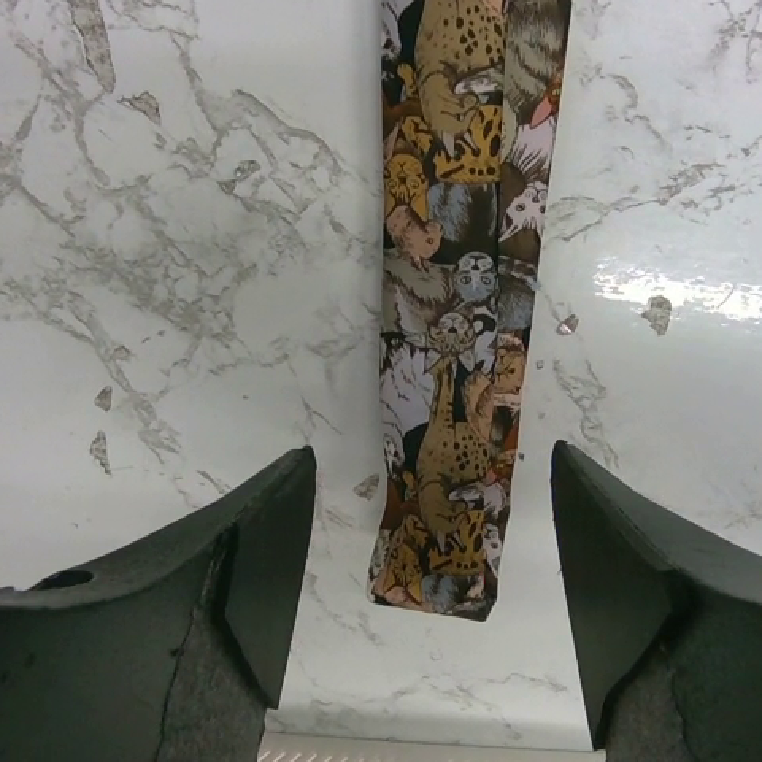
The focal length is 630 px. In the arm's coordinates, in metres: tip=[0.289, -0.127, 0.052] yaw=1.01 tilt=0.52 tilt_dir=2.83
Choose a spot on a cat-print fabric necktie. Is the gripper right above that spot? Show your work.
Cat-print fabric necktie: at (472, 67)
Spot straight below the gripper: (440, 432)
Error right in the image ~ 0.006 m
Error up in the image ~ 0.088 m
Image right, in the arm's axes = (cos(yaw), sin(yaw)) = (cos(1.01), sin(1.01)) = (0.532, 0.847)
Image up, in the arm's axes = (-sin(yaw), cos(yaw)) = (-0.847, 0.532)
Move = error right * image right + error up * image up = 0.006 * (0.532, 0.847) + 0.088 * (-0.847, 0.532) = (-0.071, 0.052) m
New position = tip + move = (0.289, -0.127) + (-0.071, 0.052) = (0.218, -0.075) m
Distance to move = sqrt((-0.071)**2 + 0.052**2) = 0.088 m
Lined up (within 0.02 m)? 0.088 >= 0.02, so no
